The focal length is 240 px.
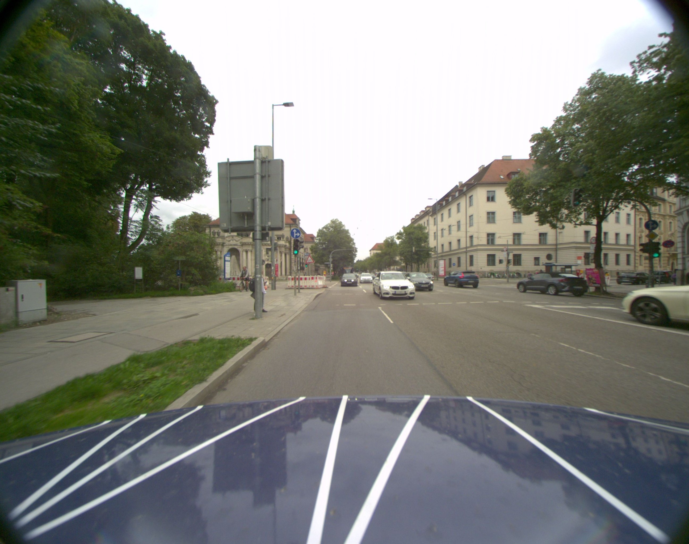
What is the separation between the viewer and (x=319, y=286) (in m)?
20.6

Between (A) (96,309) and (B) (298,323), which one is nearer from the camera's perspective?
(B) (298,323)

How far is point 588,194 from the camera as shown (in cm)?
1394

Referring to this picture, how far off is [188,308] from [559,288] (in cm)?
2037

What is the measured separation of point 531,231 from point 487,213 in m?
9.08

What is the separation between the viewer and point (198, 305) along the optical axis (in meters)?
11.0

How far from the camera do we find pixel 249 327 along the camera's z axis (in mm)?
7056

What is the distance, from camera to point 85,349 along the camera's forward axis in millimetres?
5052

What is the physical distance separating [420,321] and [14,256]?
1084 centimetres

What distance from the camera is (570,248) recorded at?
44.4 meters

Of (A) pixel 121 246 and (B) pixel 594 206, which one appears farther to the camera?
(A) pixel 121 246

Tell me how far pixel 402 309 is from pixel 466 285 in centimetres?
1383

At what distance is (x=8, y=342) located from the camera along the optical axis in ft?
17.9

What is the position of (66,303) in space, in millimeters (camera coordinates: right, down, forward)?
(-15360, 1562, 13310)

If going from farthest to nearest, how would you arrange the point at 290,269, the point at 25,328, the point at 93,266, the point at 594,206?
the point at 290,269 → the point at 93,266 → the point at 594,206 → the point at 25,328

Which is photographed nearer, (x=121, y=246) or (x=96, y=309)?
(x=96, y=309)

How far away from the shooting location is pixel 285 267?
50.1 meters

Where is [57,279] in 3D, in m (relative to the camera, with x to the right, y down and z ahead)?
(-16.95, 0.28, 14.19)

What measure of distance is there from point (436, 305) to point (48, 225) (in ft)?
90.2

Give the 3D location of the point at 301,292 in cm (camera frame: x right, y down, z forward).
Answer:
(-316, 128, 1705)

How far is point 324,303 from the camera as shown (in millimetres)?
11965

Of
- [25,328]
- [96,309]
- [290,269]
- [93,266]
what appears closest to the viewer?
[25,328]

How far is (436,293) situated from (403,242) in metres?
46.1
